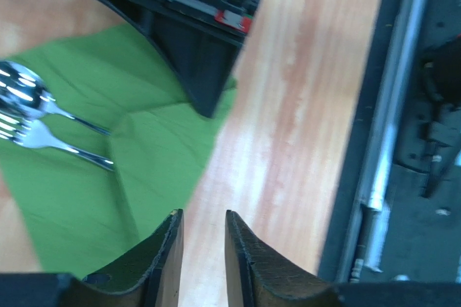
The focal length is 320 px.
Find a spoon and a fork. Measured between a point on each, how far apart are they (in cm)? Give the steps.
Spoon: pixel (11, 86), depth: about 21.7 cm
Fork: pixel (28, 133), depth: about 23.1 cm
Offset across the image: about 3.1 cm
Depth offset = 23.1 - 21.7 = 1.4 cm
Distance = sqrt(offset across the image^2 + depth offset^2) = sqrt(3.1^2 + 1.4^2) = 3.4 cm
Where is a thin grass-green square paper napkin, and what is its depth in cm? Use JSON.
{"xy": [93, 209], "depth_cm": 24.0}
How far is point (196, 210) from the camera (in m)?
0.26
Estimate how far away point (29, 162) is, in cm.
23.2
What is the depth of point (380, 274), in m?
0.29
